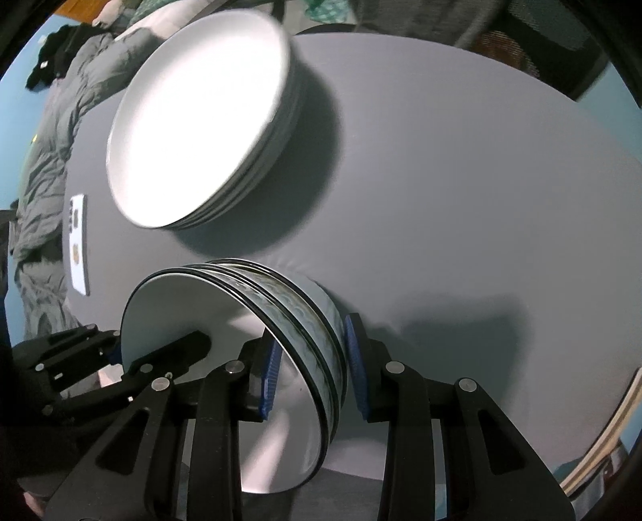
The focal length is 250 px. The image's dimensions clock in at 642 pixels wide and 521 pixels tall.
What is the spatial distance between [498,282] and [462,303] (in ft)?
0.093

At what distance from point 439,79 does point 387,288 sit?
0.146 m

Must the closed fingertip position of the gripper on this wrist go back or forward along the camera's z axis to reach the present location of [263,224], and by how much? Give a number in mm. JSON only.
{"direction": "forward", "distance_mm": 36}

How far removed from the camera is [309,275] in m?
0.160

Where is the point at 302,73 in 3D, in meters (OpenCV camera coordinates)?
(-0.007, -0.133, 0.140)

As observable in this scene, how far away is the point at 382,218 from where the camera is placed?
0.467 feet

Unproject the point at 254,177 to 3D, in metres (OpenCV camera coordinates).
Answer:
(-0.031, -0.044, 0.124)

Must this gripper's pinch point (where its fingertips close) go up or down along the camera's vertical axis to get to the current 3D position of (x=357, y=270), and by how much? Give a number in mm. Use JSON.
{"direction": "up", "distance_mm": 30}

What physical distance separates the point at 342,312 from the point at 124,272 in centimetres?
24.5

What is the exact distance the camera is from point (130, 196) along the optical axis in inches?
5.60

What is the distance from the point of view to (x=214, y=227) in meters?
0.176

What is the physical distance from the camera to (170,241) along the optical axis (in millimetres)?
195

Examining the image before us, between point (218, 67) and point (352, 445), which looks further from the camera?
point (352, 445)

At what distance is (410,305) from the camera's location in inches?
5.65

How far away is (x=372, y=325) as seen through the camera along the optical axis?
0.152m

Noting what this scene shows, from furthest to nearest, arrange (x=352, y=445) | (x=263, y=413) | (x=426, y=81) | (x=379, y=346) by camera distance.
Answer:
1. (x=352, y=445)
2. (x=426, y=81)
3. (x=379, y=346)
4. (x=263, y=413)

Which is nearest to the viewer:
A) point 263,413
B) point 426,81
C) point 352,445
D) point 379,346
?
point 263,413

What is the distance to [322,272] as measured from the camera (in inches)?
6.20

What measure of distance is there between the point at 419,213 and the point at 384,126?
0.058 metres

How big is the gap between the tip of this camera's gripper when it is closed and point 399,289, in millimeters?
58

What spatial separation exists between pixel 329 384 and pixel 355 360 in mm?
15

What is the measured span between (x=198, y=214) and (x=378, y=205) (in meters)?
0.104

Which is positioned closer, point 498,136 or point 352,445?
point 498,136

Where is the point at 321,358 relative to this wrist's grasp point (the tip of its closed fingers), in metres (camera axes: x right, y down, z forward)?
(0.003, 0.003, -0.036)

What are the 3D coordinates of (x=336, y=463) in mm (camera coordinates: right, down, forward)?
(22, 188, 169)

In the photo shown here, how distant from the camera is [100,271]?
0.244m
